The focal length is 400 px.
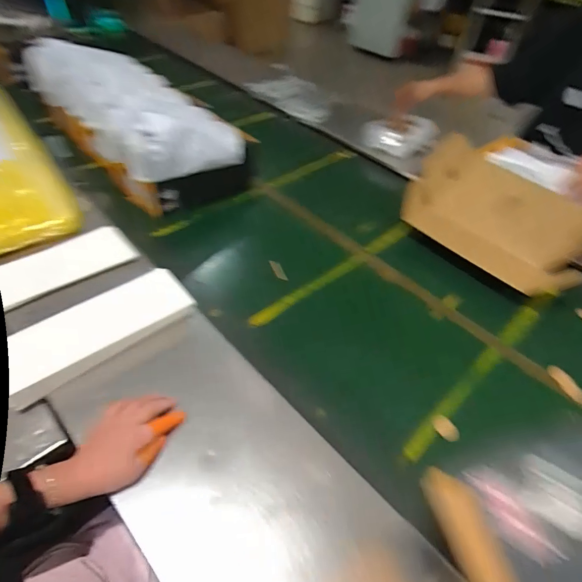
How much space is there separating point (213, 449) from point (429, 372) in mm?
449

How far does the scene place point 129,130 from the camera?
864 mm

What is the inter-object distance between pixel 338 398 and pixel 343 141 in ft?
3.04

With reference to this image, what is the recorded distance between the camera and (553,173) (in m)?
1.02

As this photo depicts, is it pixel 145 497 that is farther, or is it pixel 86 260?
pixel 86 260

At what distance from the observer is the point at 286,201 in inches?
43.25

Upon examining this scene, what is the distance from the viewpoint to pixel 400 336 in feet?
2.57

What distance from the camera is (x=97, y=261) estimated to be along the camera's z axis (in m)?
0.81

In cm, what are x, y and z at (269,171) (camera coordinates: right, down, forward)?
(-6.8, -37.2, 122.7)

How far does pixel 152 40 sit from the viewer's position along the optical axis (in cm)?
223.9

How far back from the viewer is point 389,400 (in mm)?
821

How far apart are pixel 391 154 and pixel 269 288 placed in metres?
0.68

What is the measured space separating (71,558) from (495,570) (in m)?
0.53

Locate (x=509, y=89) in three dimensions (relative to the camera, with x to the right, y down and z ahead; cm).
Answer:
(72.3, -66.8, 130.8)

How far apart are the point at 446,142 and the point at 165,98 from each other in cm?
79.2

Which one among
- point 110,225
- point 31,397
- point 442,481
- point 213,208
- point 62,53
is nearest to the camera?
point 442,481

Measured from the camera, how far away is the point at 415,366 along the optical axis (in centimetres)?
79.5

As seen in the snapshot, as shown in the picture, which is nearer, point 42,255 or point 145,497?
point 145,497

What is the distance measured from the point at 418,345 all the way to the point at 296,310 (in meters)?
0.25

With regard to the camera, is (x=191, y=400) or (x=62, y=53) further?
(x=62, y=53)

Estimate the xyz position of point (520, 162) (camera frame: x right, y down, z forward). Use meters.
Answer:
(0.617, -0.345, 1.061)

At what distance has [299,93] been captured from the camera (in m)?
1.58

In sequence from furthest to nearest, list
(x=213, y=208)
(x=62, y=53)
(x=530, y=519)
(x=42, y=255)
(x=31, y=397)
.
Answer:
(x=62, y=53) → (x=213, y=208) → (x=42, y=255) → (x=31, y=397) → (x=530, y=519)
